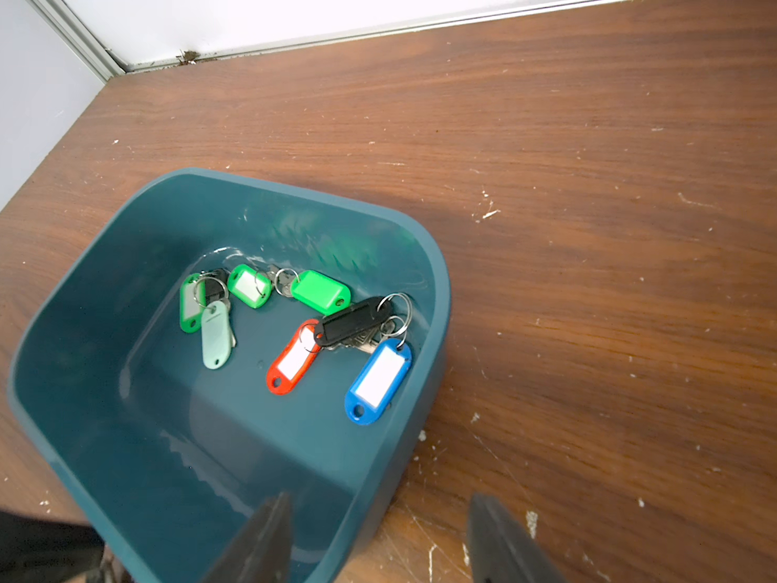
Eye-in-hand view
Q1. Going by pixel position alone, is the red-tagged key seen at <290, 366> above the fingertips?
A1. Yes

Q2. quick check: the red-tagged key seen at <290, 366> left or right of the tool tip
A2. Left

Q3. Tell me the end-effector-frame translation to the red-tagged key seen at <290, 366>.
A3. Left by 46 mm / down by 36 mm / forward by 120 mm

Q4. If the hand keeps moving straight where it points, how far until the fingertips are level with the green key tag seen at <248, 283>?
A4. 177 mm

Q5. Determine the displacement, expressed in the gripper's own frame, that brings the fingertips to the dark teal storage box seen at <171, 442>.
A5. Left by 125 mm / down by 83 mm / forward by 107 mm

